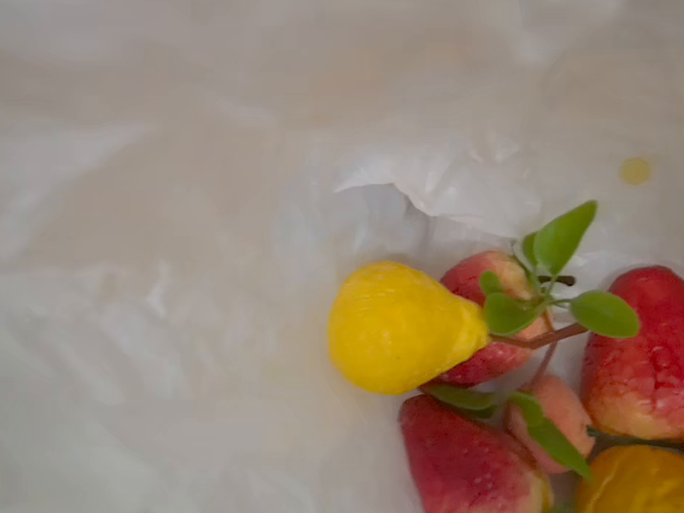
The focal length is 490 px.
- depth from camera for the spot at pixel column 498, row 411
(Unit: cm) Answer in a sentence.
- In this image, the depth of the spot at pixel column 498, row 411 is roughly 22.0 centimetres.
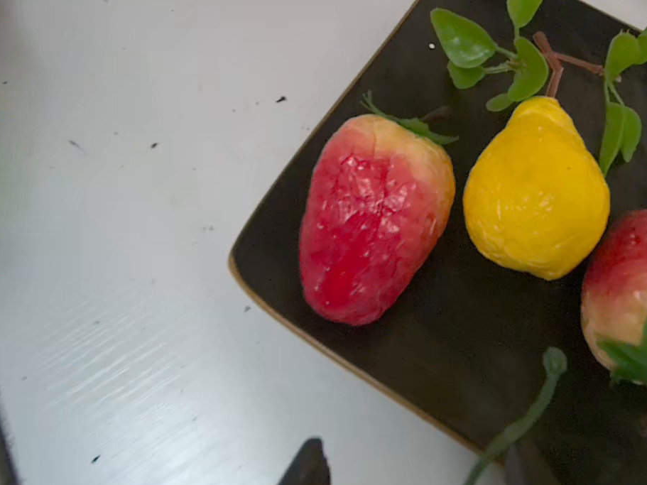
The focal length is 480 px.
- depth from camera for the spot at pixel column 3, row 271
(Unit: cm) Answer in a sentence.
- In this image, the depth of the spot at pixel column 3, row 271 is roughly 23.3 centimetres.
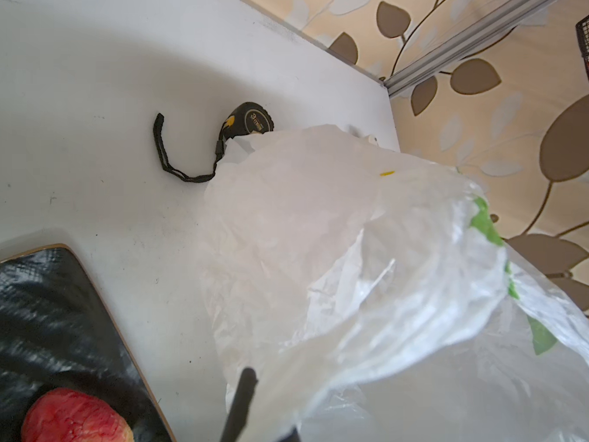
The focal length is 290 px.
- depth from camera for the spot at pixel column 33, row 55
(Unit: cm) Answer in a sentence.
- In this image, the depth of the spot at pixel column 33, row 55 is roughly 23.1 centimetres.
